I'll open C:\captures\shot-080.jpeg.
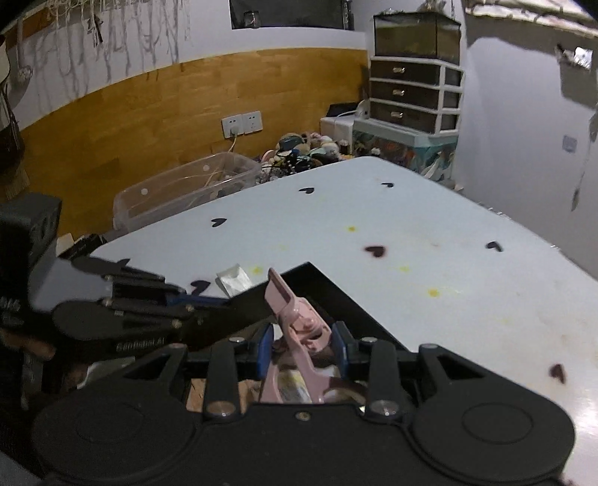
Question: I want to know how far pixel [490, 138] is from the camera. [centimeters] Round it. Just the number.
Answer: 83

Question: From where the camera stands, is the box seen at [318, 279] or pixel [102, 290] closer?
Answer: pixel [102, 290]

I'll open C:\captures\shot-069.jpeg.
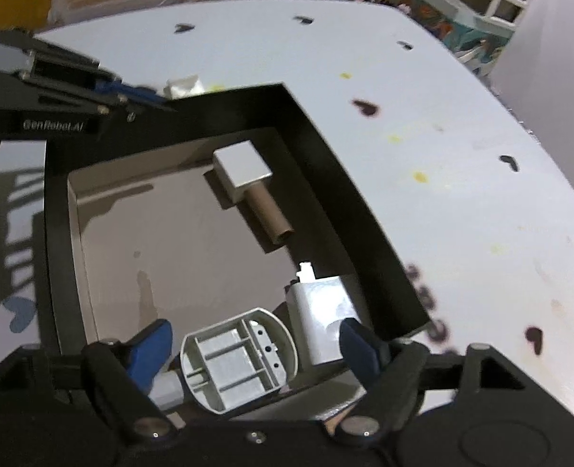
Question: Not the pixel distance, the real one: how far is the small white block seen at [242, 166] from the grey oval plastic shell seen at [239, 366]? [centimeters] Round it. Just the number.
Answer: 15

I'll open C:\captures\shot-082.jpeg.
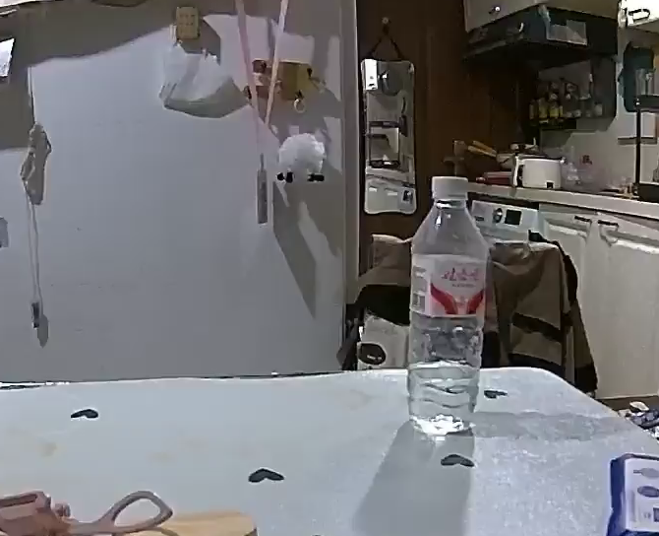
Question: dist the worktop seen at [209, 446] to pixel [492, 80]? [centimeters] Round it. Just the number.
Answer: 341

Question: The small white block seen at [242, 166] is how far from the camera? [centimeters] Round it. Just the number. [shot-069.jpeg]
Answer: 27

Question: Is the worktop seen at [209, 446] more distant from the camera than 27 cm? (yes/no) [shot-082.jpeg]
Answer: yes

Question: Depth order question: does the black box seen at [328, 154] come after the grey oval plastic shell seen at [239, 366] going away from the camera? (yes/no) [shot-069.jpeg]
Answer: yes

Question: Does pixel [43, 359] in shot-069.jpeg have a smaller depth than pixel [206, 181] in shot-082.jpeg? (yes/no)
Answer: yes

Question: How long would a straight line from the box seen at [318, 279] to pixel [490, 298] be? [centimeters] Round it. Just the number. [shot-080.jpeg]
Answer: 22

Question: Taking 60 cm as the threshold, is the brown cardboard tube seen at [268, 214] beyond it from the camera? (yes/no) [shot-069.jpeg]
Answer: no

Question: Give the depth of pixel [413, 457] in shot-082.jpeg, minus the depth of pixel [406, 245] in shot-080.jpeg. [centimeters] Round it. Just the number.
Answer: 22

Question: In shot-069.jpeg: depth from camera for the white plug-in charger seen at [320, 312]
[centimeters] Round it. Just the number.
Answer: 21

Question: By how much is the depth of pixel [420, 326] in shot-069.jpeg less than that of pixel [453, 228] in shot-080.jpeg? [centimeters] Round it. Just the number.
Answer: 23

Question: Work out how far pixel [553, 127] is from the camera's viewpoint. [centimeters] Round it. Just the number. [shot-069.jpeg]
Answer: 83

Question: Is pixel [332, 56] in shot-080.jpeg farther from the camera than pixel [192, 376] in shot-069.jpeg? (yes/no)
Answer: yes

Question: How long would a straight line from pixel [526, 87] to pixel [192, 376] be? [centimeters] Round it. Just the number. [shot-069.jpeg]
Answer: 121

